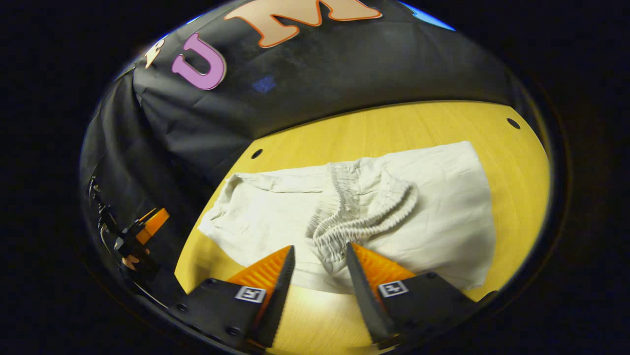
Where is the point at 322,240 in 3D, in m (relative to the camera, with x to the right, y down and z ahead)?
(0.008, 0.072, 0.158)

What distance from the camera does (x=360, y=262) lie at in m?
0.103

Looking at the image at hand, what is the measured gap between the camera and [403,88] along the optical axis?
1.135 ft

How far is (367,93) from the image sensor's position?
1.302 feet

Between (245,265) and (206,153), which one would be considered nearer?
(245,265)

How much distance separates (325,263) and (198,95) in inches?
27.27

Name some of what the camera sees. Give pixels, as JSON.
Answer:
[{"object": "waist", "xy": [364, 217]}, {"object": "trousers", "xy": [443, 207]}, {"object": "counter", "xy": [497, 118]}]

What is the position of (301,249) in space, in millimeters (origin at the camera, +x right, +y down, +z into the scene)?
(-18, 104, 196)

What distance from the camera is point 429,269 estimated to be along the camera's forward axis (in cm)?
10.3

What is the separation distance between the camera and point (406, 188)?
0.535ft

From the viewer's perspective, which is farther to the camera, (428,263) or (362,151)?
(362,151)

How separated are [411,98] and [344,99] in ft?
0.733

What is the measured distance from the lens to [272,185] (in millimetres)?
320

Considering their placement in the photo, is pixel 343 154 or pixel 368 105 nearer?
pixel 343 154

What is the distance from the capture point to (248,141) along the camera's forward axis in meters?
0.639

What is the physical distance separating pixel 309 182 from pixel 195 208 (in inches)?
34.74

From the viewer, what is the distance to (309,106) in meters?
0.473

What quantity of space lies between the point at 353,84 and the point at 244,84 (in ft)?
1.122
